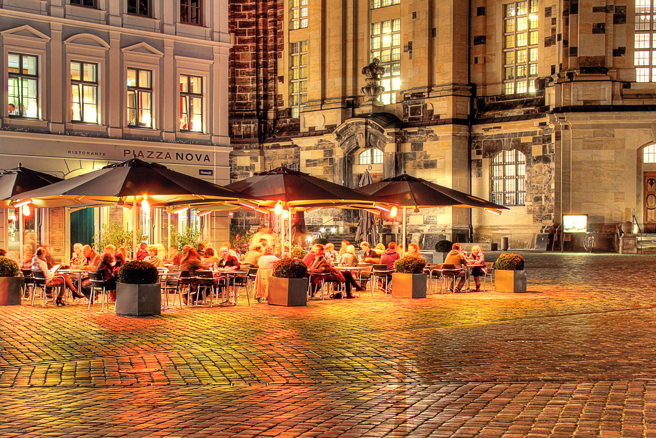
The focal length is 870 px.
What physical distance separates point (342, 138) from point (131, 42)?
1708 centimetres

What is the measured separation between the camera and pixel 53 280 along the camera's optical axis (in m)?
17.4

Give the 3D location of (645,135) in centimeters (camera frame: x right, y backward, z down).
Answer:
(1364, -3804, -357)

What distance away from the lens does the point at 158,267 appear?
61.8 feet

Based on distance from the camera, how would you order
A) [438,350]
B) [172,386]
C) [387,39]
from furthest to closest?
1. [387,39]
2. [438,350]
3. [172,386]

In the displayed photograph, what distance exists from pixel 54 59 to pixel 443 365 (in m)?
20.3

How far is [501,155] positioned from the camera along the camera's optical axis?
4147 centimetres

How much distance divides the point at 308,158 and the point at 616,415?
38.8 metres

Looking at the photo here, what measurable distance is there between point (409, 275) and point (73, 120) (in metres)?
13.4

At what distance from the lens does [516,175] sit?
4109 centimetres

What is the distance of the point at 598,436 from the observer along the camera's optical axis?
6671 millimetres

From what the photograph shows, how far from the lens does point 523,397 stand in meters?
8.20

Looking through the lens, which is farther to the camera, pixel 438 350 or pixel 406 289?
pixel 406 289

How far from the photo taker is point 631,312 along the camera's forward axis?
1582 centimetres

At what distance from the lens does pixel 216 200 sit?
19595 millimetres

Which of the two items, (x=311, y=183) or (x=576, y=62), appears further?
(x=576, y=62)

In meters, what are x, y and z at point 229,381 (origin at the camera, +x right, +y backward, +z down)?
(-1.03, -9.08, 1.70)

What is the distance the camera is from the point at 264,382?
9.02 meters

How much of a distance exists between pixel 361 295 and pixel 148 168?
6.14 meters

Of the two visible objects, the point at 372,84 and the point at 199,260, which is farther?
the point at 372,84

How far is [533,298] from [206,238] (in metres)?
14.4

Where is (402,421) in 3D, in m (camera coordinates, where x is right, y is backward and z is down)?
(0.62, -7.24, 1.68)

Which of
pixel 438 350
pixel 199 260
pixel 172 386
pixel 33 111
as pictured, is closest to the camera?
pixel 172 386
